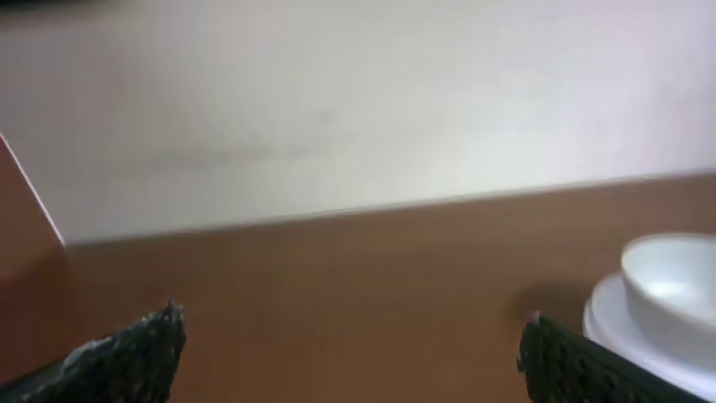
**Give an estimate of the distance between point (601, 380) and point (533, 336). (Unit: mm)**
26mm.

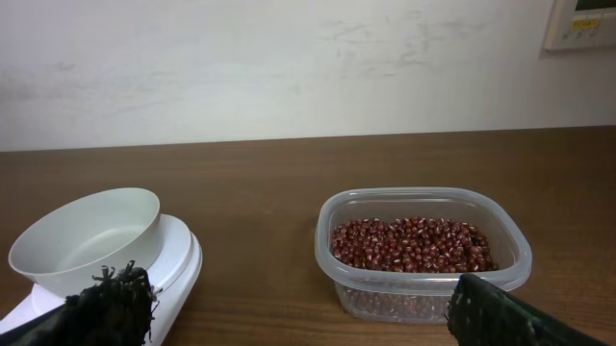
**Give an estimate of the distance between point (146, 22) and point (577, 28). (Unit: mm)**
716mm.

